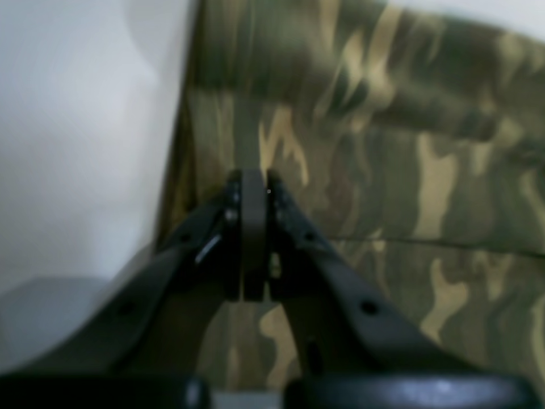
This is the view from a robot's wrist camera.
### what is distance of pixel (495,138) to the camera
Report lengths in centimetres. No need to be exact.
Roughly 18 cm.

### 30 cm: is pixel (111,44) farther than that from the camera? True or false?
False.

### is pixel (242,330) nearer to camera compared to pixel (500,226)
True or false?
True.

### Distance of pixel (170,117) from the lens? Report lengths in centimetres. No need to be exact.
Roughly 14 cm.

